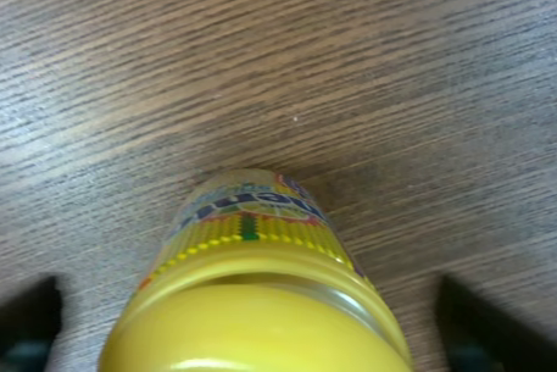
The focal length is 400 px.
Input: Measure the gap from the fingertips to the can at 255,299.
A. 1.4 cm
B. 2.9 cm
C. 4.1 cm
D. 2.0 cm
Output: C.
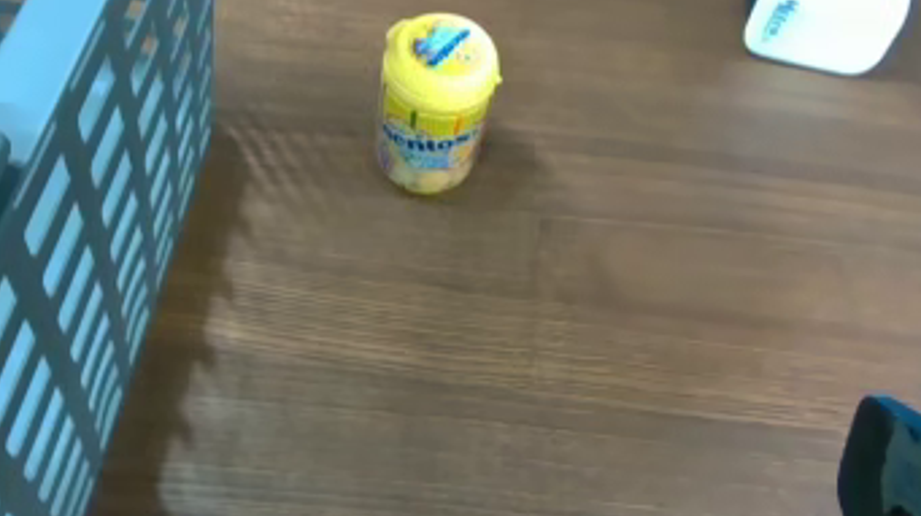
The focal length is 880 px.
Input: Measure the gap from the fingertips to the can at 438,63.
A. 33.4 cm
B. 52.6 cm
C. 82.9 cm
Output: A.
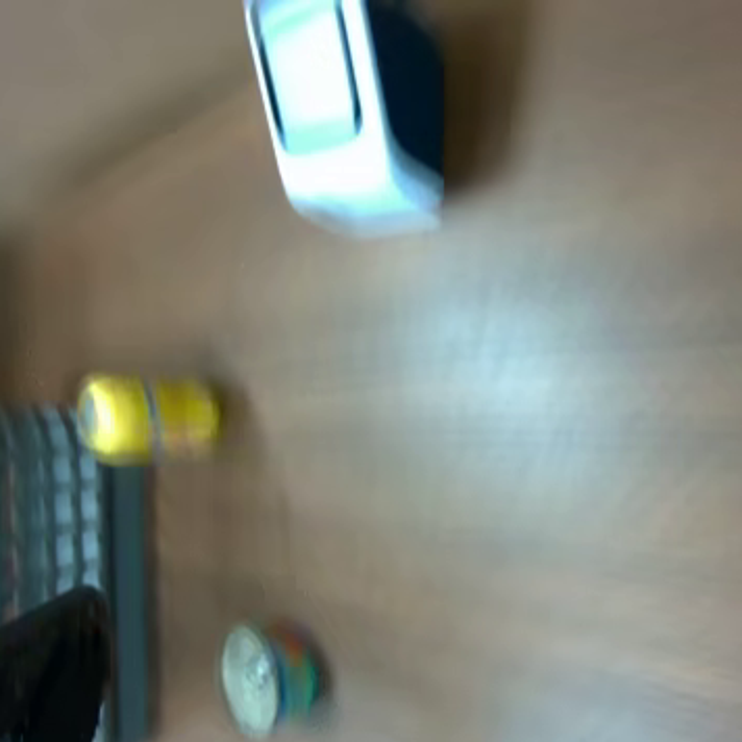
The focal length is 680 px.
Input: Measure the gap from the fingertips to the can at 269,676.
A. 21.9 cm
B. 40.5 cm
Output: B.
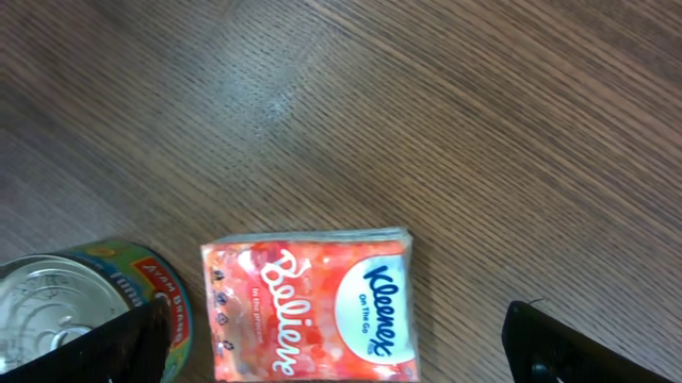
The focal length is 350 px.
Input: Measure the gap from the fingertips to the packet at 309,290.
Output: 2.0 cm
